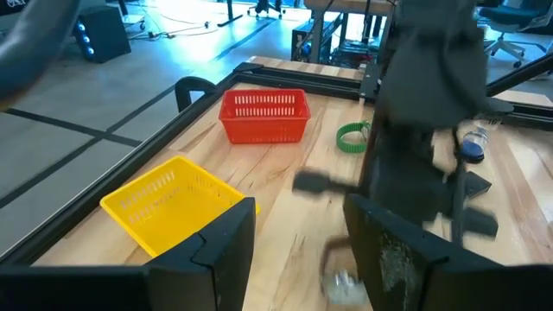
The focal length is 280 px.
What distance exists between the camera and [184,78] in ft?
2.021

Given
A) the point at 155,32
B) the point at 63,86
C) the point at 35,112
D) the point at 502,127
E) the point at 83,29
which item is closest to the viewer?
the point at 502,127

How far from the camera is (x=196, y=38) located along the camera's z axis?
12.685 ft

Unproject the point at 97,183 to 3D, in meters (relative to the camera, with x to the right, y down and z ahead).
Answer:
(-0.257, 0.036, 0.394)

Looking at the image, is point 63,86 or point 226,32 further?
point 226,32

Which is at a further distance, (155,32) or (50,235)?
(155,32)

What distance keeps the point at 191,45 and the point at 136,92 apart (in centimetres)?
134.6

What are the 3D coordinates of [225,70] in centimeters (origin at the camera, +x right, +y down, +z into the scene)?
(-57.4, -94.6, 301.3)

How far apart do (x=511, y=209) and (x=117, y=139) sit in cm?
221.6

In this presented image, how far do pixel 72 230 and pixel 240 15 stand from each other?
16.827 ft

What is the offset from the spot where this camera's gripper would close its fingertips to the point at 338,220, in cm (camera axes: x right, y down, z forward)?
(6.9, 6.3, 25.9)

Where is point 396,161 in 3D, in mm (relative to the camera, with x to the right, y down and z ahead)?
(95, 2, 224)

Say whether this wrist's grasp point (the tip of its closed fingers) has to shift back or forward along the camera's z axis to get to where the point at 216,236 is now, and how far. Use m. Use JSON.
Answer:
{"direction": "back", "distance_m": 0.038}

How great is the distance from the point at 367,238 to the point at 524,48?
4.283 metres

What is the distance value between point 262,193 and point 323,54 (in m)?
2.230

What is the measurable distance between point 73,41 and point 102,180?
14.059ft

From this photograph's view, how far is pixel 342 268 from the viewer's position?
0.315 metres

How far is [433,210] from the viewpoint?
8.06 inches

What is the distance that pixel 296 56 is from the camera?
2.402 metres

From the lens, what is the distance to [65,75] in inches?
114.35

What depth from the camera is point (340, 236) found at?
350mm

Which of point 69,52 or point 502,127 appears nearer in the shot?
point 502,127

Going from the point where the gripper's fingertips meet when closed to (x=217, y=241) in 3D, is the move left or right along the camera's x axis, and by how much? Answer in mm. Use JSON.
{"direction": "left", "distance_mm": 25}

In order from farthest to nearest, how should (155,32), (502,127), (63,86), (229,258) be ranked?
1. (155,32)
2. (63,86)
3. (502,127)
4. (229,258)

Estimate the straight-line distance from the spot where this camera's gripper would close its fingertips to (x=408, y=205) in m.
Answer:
0.132

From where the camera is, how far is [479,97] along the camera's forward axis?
6.85 inches

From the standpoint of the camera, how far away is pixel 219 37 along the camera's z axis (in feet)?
12.825
